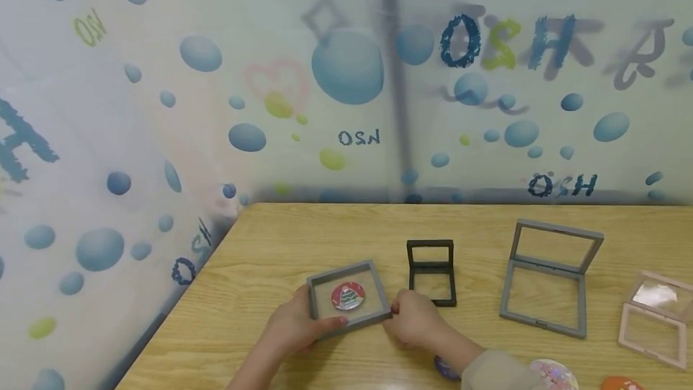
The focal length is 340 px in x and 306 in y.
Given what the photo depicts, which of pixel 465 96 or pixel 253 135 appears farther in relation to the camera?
pixel 253 135

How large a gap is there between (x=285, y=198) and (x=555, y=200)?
573 mm

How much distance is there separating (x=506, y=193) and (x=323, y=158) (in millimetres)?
381

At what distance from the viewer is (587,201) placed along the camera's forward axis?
0.616m

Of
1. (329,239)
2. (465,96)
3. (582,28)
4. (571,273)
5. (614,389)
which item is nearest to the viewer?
(614,389)

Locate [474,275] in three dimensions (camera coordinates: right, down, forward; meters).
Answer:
(0.200, 0.142, 0.522)

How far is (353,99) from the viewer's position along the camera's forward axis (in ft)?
1.917

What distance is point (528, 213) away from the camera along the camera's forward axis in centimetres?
60.4

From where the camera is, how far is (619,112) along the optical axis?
50.4 centimetres

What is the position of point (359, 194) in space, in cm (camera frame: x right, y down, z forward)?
(2.9, -0.1, 74.6)

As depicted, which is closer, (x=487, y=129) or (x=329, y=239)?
(x=487, y=129)

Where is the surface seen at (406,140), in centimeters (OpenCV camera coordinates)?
(11.3, -11.4, 63.0)

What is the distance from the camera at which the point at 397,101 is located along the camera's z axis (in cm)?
57.3

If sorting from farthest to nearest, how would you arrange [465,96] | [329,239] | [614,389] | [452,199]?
[452,199], [329,239], [465,96], [614,389]

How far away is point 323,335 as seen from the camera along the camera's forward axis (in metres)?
0.464

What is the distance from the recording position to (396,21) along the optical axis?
1.582 ft

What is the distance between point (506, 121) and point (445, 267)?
296mm

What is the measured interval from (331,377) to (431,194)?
1.344 feet

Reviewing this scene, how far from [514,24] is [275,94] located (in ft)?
1.336

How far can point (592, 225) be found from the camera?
0.549m

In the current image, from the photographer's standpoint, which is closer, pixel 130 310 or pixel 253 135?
pixel 130 310

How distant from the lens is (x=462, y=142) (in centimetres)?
61.4

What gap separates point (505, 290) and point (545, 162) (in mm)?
285
